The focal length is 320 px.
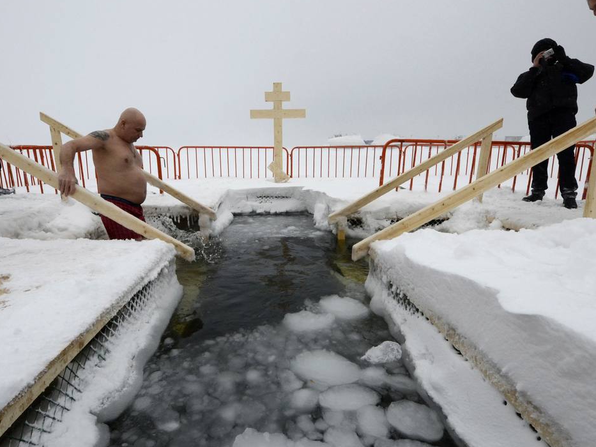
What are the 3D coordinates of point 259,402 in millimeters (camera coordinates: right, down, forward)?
(-219, 962, 1770)

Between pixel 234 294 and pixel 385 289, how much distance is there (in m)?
1.33

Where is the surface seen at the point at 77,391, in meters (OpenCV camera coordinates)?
(-1.08, 0.82, 1.50)

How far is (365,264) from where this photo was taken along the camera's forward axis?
3812 mm

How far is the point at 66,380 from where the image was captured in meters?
1.44

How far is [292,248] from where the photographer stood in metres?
4.34

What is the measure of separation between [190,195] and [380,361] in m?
4.34

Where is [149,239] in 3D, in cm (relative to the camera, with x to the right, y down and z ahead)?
(-131, 14, 270)

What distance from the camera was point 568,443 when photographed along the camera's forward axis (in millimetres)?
1234

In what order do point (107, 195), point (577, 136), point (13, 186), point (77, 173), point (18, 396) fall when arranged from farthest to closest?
point (77, 173) > point (13, 186) > point (107, 195) > point (577, 136) > point (18, 396)

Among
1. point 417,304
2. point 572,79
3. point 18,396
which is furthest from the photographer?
point 572,79

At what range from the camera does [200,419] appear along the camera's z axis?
5.35ft

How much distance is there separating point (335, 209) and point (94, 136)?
3.51 metres

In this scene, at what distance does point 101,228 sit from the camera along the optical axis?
4.02 meters

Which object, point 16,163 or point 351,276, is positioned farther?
point 351,276

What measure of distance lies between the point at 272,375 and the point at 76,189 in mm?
2079

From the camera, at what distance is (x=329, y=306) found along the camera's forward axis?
2.85 metres

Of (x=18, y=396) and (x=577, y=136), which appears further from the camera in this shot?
(x=577, y=136)

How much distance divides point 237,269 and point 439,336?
216 cm

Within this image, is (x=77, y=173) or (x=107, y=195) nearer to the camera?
(x=107, y=195)

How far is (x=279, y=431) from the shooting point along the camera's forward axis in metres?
1.60

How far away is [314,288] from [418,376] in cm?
135

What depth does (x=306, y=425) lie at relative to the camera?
1.65m
